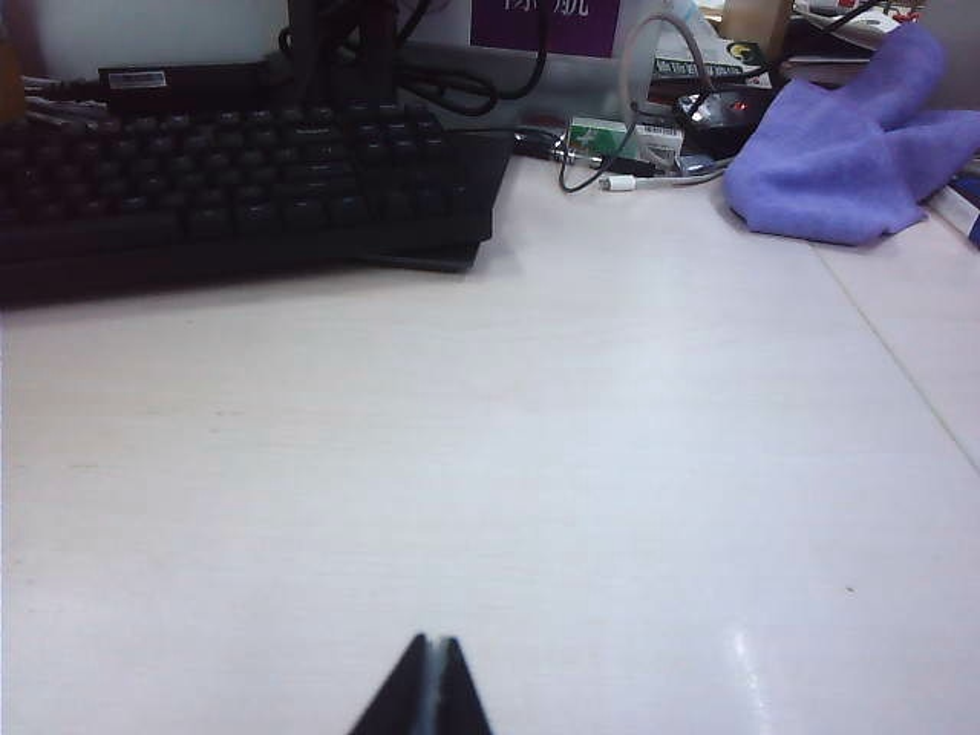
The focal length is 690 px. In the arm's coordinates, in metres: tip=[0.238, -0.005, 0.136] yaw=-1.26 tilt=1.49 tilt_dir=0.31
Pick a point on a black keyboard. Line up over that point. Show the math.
Black keyboard: pixel (231, 190)
Going straight down, the gripper lands: below the image
Offset right in the image ≈ -0.142 m
Offset up in the image ≈ 0.314 m
Image right, in the arm's axes = (cos(yaw), sin(yaw)) = (cos(-1.26), sin(-1.26)) = (0.306, -0.952)
Image up, in the arm's axes = (-sin(yaw), cos(yaw)) = (0.952, 0.306)
Move = offset right · image right + offset up · image up = -0.142 · (0.306, -0.952) + 0.314 · (0.952, 0.306) = (0.255, 0.231) m
Target = tip + move = (0.238, -0.005) + (0.255, 0.231) = (0.493, 0.226) m
Length of the move = √(0.255² + 0.231²) = 0.344 m
Lined up to begin with (within 0.02 m)? 0.344 ≥ 0.02, so no
